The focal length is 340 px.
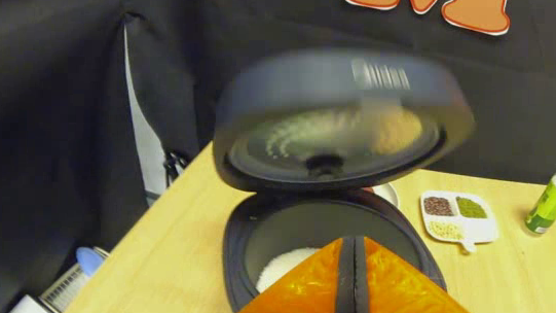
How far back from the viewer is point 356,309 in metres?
0.098

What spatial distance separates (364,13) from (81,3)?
0.741 meters

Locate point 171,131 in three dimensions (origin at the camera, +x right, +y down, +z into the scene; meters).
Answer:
(-0.397, -0.091, 1.167)

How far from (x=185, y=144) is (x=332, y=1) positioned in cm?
82.1

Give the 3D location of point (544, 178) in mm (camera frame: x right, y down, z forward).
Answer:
(724, 108, 695)

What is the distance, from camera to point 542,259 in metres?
0.454

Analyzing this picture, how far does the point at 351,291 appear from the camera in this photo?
108 millimetres

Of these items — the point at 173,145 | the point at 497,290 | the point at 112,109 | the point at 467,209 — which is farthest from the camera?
the point at 173,145

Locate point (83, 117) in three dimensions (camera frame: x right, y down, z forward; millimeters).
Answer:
(-583, -96, 848)

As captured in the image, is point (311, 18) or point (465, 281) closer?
point (465, 281)

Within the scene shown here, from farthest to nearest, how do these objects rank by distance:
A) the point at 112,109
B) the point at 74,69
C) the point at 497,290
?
1. the point at 112,109
2. the point at 74,69
3. the point at 497,290

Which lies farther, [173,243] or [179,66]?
[179,66]

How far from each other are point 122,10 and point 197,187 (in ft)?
2.149

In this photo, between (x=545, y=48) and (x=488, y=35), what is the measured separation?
14.8 cm

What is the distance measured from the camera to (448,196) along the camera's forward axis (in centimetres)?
64.6

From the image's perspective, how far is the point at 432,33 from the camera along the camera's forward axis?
1.944 ft

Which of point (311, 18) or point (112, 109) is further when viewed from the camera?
point (112, 109)

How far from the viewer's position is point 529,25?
0.490m

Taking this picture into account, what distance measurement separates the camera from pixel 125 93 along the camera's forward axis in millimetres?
1011

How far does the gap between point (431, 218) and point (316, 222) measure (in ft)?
1.039

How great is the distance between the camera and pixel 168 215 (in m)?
0.615

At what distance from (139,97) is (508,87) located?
110.2cm

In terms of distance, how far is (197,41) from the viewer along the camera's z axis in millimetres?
876
